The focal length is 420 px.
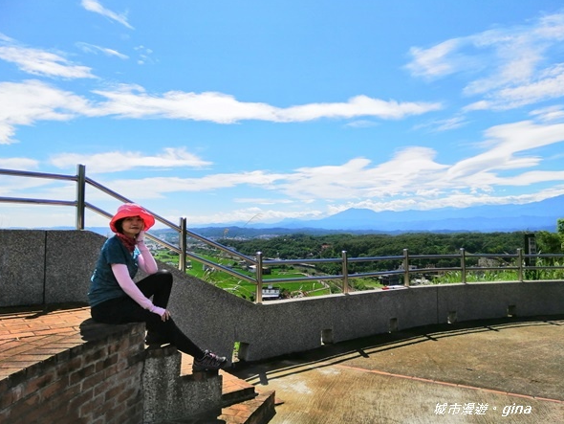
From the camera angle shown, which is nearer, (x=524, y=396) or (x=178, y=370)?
(x=178, y=370)

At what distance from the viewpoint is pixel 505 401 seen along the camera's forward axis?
4.60m

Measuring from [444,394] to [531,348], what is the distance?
2845mm

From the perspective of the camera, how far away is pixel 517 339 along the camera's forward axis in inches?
289

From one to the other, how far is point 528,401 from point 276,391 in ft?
9.02

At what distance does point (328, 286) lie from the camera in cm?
757

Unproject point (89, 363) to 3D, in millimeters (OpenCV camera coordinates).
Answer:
(-1351, 1060, 2972)

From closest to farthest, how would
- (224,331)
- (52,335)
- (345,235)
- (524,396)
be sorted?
1. (52,335)
2. (524,396)
3. (224,331)
4. (345,235)

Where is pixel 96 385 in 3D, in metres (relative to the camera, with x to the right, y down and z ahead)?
(-1.33, 1.24, 3.03)

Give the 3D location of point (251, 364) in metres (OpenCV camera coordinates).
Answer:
(-0.43, 2.19, 6.11)

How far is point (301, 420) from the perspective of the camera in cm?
417

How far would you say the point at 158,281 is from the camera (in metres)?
3.88

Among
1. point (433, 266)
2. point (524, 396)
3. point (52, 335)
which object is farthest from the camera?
point (433, 266)

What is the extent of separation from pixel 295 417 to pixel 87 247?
10.1 ft

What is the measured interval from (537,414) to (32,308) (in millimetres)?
5381

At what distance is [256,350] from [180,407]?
8.42ft

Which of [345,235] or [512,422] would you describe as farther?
[345,235]

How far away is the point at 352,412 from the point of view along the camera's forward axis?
4365 mm

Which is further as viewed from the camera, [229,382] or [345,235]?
[345,235]

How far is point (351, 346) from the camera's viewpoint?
22.9ft

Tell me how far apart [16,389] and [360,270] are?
6.76m

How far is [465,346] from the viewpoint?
22.5ft

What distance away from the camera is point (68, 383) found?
2772 millimetres
